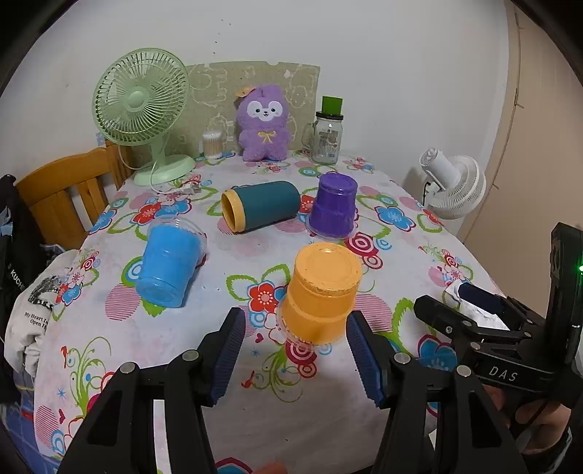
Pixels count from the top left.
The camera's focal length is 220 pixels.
> Give me the difference in range between the white fan at (454, 186) and the orange cup at (321, 292), the first being farther. Report lengths in centimeters. Round it.
49
> Give me the difference in range between the teal cup at (261, 210) and the surface at (372, 320), the first being farther. Report lengths in centimeters. Round it.
8
> Give me the difference in range between the green fan at (142, 109) and the surface at (175, 380), the first being farther. Report lengths in centimeters. Round it.
23
> Give me the difference in range between the purple cup at (333, 206) and the blue cup at (168, 263), the first being farther. Report lengths in centimeters. Round it.
9
> Please report the distance between the lens and the surface at (400, 304). Report lengths in centimeters. Round it.
24
> If I'm looking through this camera, how far away is the surface at (119, 345) (centimeters)? Round it.
17
